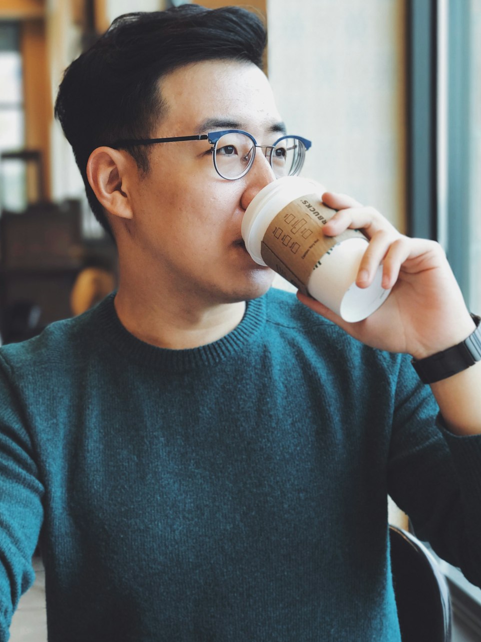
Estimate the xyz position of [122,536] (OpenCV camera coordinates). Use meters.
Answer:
(-0.17, 0.30, 0.98)

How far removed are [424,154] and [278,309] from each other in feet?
2.27

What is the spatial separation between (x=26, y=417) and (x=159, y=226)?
34 centimetres

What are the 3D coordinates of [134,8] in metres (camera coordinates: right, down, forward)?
(-0.64, -1.88, 4.23)

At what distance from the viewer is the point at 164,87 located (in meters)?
1.02

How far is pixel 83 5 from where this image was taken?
5.53 metres

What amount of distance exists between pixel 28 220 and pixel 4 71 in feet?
20.8

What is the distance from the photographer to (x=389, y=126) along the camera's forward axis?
1627mm

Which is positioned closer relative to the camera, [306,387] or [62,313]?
[306,387]

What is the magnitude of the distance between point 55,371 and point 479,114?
3.57ft

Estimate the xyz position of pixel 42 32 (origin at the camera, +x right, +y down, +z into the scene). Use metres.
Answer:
(-2.93, -4.27, 10.43)

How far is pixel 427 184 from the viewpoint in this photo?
162cm

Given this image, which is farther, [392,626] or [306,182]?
[392,626]

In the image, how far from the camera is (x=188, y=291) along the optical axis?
1044mm

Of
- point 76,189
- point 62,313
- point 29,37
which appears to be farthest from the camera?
point 29,37

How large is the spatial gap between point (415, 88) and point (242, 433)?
3.23ft

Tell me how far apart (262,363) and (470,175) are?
2.71 ft

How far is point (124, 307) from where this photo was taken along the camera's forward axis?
1131 millimetres

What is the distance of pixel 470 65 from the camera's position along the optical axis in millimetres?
1569

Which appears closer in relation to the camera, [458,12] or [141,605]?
[141,605]

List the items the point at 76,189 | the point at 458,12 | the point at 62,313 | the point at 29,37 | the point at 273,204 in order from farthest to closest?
the point at 29,37 → the point at 76,189 → the point at 62,313 → the point at 458,12 → the point at 273,204

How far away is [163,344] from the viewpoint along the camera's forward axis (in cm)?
108

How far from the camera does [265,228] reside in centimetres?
82
